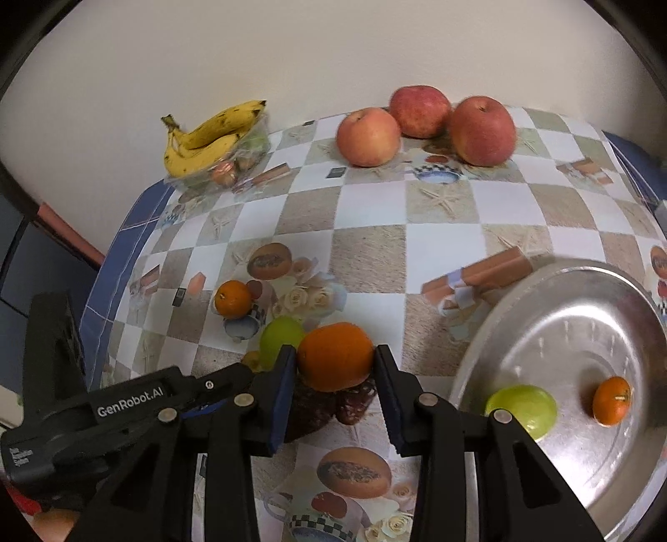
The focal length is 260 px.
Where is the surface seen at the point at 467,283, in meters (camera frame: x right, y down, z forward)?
(0.104, -0.003, 0.177)

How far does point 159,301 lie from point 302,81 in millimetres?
398

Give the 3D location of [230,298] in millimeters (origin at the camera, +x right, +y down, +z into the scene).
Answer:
(-91, 10, 216)

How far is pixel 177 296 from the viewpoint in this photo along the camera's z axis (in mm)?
286

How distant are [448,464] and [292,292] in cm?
19.8

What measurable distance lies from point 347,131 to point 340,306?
18.4cm

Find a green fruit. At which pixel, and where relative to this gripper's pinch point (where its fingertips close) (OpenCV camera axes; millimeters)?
(523,409), offset (107, 32, -28)

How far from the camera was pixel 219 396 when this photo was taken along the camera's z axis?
0.141 m

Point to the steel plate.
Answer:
[584, 300]

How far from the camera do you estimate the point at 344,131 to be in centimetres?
23.9

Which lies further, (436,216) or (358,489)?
(436,216)

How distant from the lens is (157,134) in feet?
1.328

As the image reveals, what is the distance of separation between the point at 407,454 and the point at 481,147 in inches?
10.32

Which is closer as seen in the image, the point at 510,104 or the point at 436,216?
the point at 436,216

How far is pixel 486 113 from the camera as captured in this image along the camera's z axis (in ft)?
0.574

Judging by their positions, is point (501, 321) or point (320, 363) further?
point (501, 321)

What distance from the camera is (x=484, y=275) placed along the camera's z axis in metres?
0.174

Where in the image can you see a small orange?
[612,400]

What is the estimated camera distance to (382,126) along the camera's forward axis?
0.226 metres

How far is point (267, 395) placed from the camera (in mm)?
83
